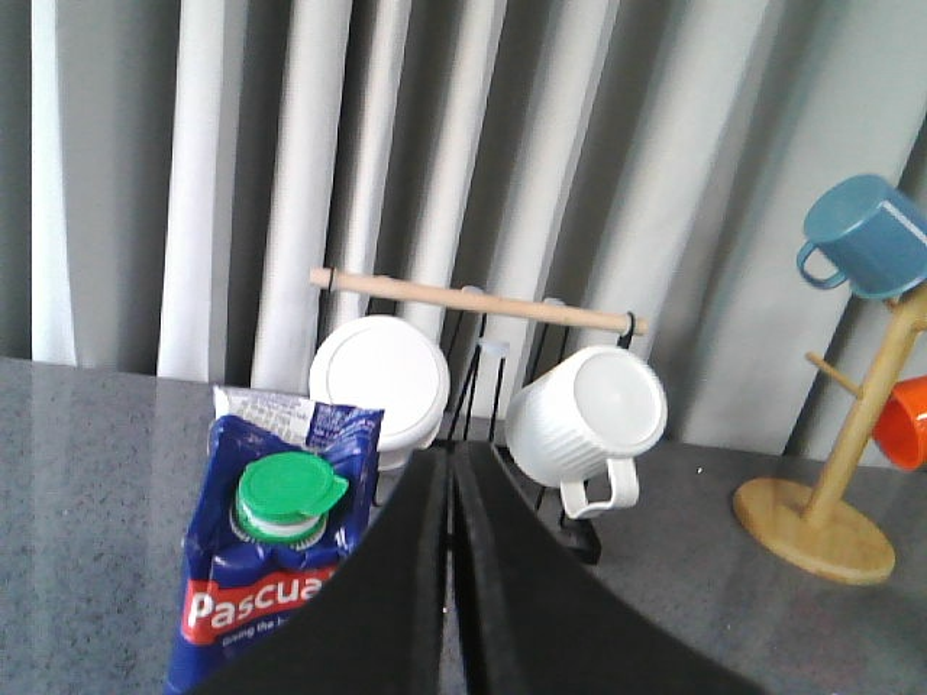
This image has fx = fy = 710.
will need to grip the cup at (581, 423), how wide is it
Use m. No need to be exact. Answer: roughly 0.11 m
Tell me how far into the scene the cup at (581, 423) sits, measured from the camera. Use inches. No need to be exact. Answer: roughly 18 in
